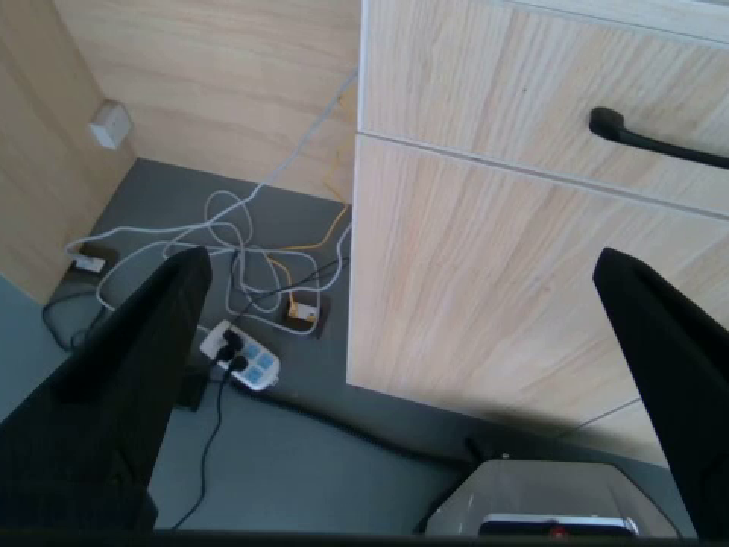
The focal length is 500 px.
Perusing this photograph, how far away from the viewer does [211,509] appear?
0.85 metres

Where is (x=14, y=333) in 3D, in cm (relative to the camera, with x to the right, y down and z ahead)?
(-68.4, 11.7, 97.1)

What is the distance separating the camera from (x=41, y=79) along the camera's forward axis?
883 millimetres

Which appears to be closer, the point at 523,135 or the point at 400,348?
the point at 523,135

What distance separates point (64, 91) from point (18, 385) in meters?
0.55

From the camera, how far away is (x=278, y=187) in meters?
1.15

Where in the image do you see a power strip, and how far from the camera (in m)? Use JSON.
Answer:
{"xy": [242, 357], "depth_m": 0.959}

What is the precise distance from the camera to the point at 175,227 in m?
1.10

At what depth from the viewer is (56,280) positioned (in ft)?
3.35

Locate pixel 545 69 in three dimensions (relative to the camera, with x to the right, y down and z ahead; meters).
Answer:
(0.106, -0.120, 0.292)

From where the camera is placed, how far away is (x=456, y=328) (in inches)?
24.47

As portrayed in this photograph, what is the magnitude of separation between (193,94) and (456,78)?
0.79 m

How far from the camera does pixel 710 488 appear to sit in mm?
87

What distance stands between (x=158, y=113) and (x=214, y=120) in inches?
5.06

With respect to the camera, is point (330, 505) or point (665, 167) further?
point (330, 505)

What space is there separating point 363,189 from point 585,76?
0.20 m

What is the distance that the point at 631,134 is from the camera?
0.30 meters

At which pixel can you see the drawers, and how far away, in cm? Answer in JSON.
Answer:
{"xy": [523, 304], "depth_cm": 53.0}

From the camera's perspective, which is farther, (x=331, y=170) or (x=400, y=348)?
(x=331, y=170)
